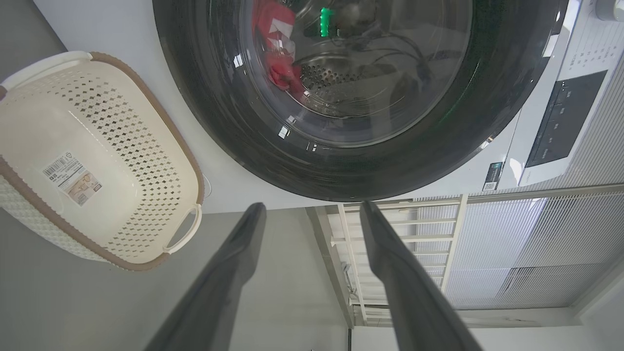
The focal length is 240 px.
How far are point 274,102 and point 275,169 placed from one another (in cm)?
11.6

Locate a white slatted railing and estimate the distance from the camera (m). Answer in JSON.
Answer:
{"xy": [439, 239], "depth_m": 1.725}

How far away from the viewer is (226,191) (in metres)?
0.545

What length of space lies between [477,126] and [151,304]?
2.333ft

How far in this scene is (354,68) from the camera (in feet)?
1.363

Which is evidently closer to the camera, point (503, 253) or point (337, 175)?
point (337, 175)

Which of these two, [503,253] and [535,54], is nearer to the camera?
[535,54]

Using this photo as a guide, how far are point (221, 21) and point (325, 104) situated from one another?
0.213 m

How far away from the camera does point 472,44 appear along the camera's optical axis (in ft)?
0.967

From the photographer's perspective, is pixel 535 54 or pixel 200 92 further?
pixel 200 92

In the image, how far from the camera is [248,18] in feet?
1.133

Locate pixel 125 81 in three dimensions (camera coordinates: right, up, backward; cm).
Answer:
(-30.6, 17.6, -37.0)

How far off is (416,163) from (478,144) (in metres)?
0.090

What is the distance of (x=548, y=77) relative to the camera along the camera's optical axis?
0.320 m

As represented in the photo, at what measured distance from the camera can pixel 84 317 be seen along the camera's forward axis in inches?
15.16

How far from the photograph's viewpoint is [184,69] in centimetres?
33.5

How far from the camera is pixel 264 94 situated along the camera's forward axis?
39.3 centimetres

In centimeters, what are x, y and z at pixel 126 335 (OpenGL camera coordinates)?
(-37.0, -29.1, -45.1)
